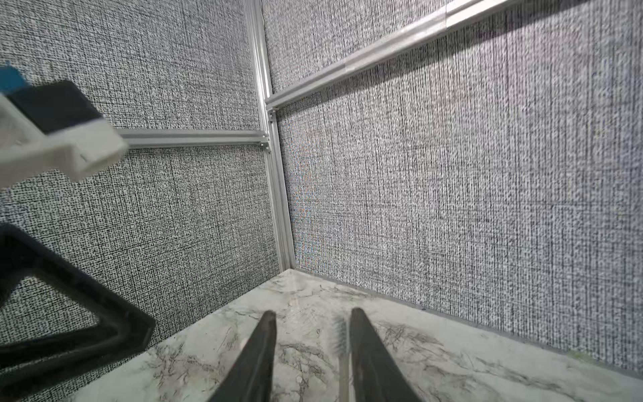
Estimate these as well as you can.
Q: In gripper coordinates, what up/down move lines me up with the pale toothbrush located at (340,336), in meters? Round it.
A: The TCP, moving up or down in the gripper's own frame to center on the pale toothbrush located at (340,336), needs to go 0.31 meters down.
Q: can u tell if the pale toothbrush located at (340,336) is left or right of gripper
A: right
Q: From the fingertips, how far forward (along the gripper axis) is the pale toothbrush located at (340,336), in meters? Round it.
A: The pale toothbrush located at (340,336) is 0.20 meters ahead.
